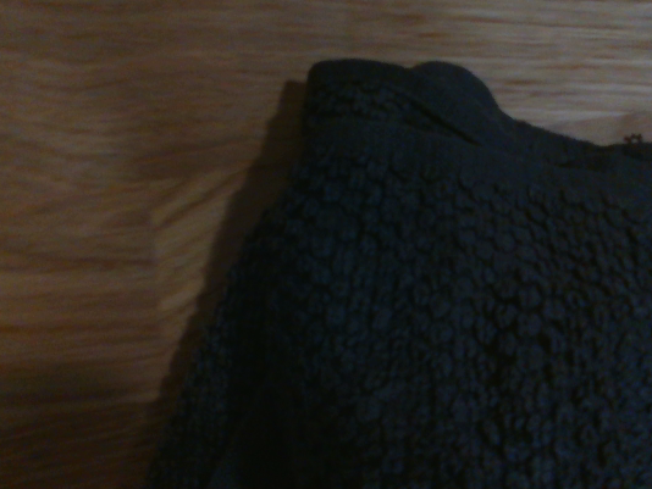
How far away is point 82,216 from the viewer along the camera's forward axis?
179 mm

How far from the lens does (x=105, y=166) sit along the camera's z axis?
0.179m

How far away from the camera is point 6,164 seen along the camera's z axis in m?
0.178

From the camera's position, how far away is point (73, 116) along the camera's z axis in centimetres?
18.0

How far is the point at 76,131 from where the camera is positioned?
0.180 metres

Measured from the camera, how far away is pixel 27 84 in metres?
0.180

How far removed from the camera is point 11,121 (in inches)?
7.04

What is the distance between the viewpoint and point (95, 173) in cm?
17.9
